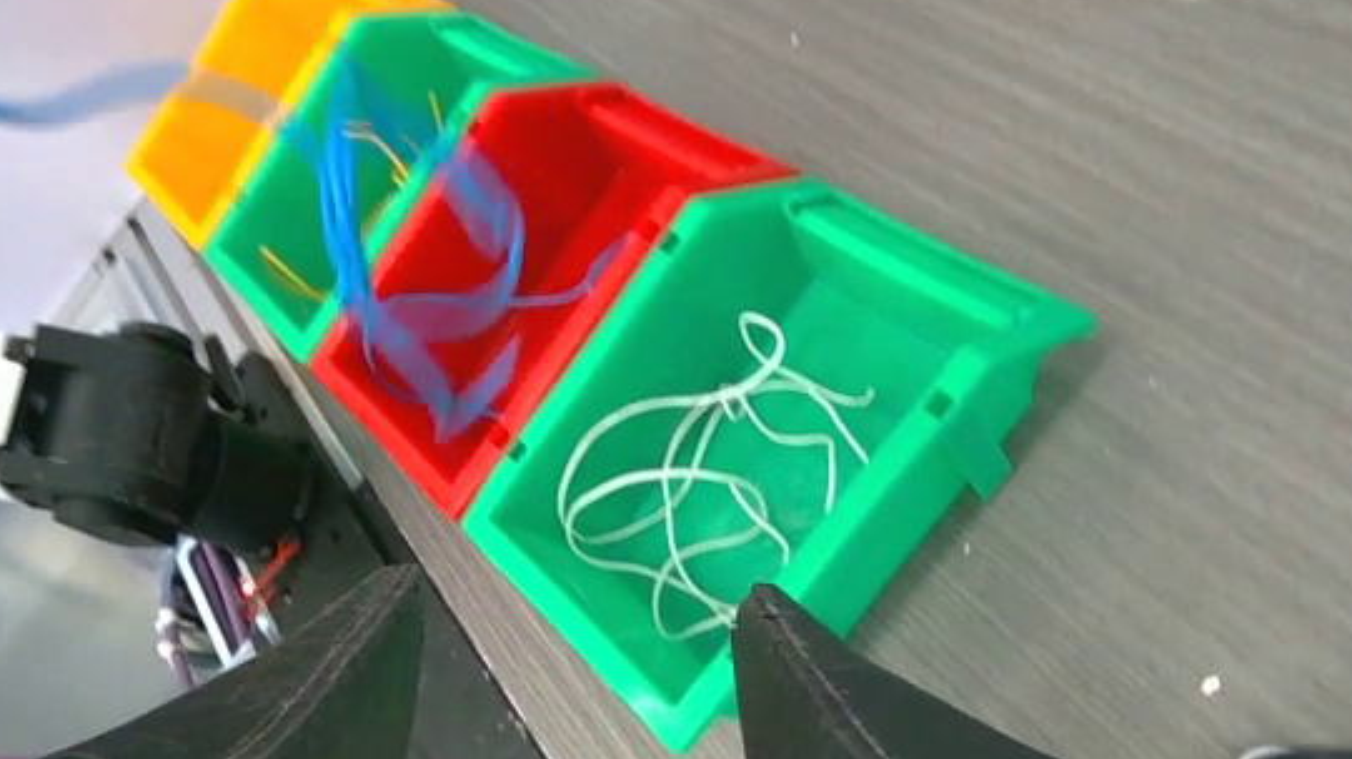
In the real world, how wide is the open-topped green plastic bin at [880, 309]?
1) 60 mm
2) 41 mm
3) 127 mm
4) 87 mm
3
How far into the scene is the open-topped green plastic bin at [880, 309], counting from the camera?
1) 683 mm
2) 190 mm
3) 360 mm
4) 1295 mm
3
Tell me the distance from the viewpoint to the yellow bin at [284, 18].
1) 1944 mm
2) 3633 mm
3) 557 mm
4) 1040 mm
3
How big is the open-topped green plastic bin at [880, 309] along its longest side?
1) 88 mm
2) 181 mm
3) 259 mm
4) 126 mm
2
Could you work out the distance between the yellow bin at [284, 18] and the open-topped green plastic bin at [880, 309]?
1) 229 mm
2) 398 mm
2
